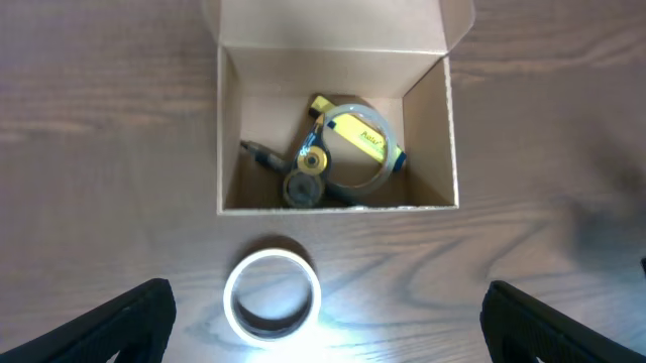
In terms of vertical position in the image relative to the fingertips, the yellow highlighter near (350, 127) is further up.
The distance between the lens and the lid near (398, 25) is 28.0 cm.
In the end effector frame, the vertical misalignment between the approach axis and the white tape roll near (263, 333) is 20.3 cm down.
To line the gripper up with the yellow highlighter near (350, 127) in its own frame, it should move 2.6 cm to the right and 2.9 cm down.
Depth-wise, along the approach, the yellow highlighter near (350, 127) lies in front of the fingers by 26.8 cm.
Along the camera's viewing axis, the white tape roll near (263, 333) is 32.2 cm out.
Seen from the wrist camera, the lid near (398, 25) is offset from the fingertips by 6.2 cm to the right.
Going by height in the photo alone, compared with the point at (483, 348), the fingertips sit higher.
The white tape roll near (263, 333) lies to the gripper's left.
